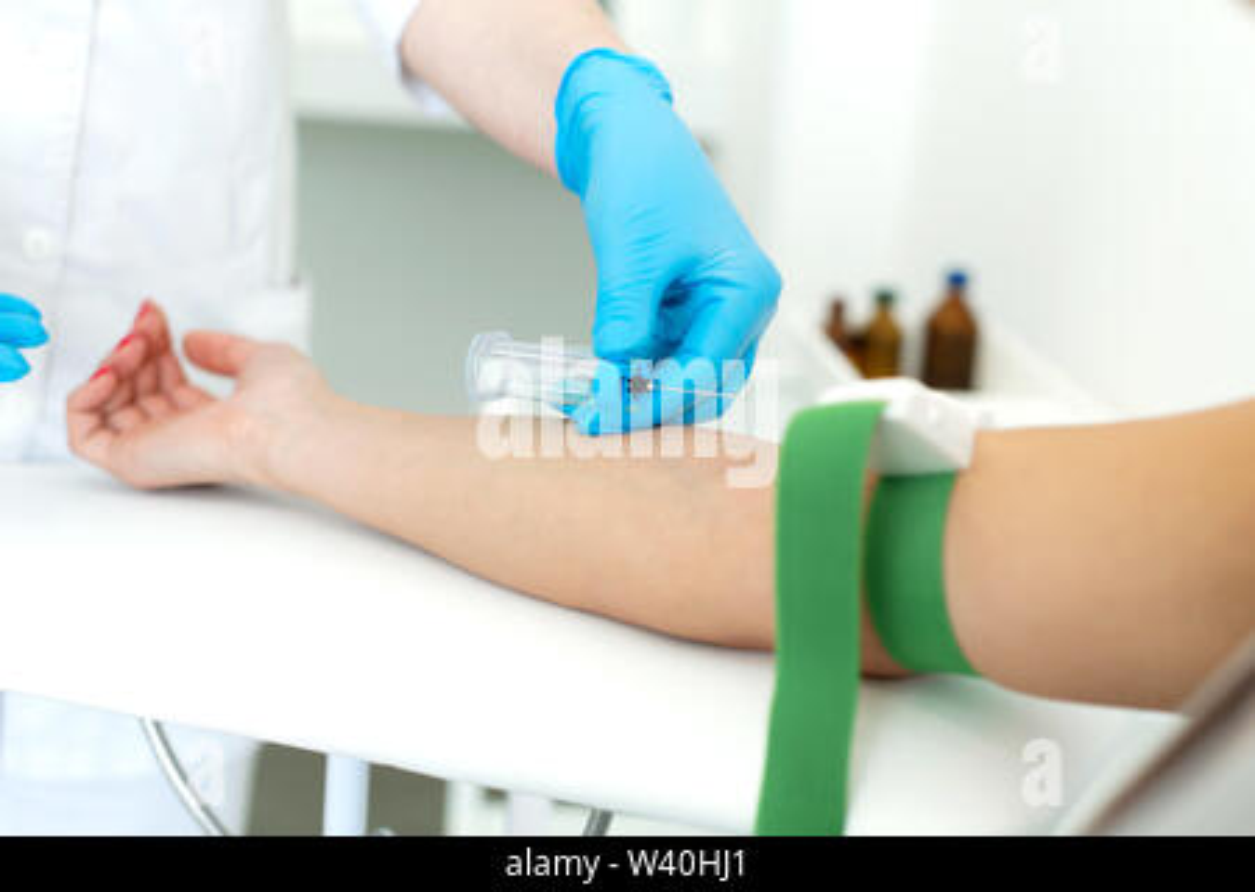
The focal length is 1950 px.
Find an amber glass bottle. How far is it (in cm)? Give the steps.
Position in the image: (952, 338)
Edge pixels: (946, 388), (957, 271)
Apparent size = √((957 - 946)² + (388 - 271)²) = 118 px
Real size ≈ 9.7 cm
Depth = focal length · real size / apparent size = 1950 · 9.7 / 118 = 160.3 cm
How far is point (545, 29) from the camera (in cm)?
97.0
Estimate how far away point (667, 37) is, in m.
1.881
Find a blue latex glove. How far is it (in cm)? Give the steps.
Position in the image: (656, 246)
Edge pixels: (609, 51), (698, 416)
Apparent size = √((698 - 609)² + (416 - 51)²) = 376 px
Real size ≈ 16.8 cm
Depth = focal length · real size / apparent size = 1950 · 16.8 / 376 = 87.1 cm
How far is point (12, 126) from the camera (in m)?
1.003
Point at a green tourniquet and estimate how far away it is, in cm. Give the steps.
Position in the image: (818, 620)
Edge pixels: (801, 832), (829, 408)
Apparent size = √((829 - 801)² + (832 - 408)²) = 425 px
Real size ≈ 14.5 cm
Depth = focal length · real size / apparent size = 1950 · 14.5 / 425 = 66.5 cm
